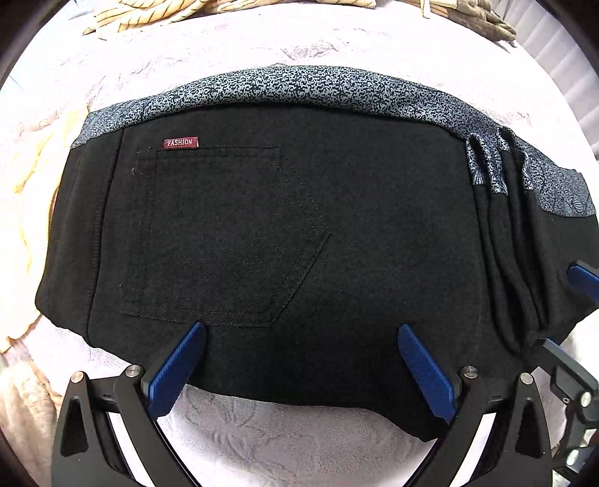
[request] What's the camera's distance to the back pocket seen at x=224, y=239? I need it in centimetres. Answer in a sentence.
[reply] Along the camera's viewing axis, the back pocket seen at x=224, y=239 is 10.9 centimetres out.
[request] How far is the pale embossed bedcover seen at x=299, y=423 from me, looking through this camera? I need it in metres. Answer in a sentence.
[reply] The pale embossed bedcover seen at x=299, y=423 is at a depth of 0.097 metres.
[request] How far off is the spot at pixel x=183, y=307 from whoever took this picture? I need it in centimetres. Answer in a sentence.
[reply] Along the camera's viewing axis, the spot at pixel x=183, y=307 is 10.3 centimetres out.
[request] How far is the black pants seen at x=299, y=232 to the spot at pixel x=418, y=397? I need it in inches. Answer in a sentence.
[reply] In the real scene, the black pants seen at x=299, y=232 and the spot at pixel x=418, y=397 are separated by 4.3 inches, point to point.
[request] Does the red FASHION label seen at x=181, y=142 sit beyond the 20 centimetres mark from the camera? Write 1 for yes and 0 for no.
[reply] 0
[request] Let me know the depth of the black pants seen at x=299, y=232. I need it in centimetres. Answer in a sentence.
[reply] From the lens, the black pants seen at x=299, y=232 is about 11.0 centimetres away.
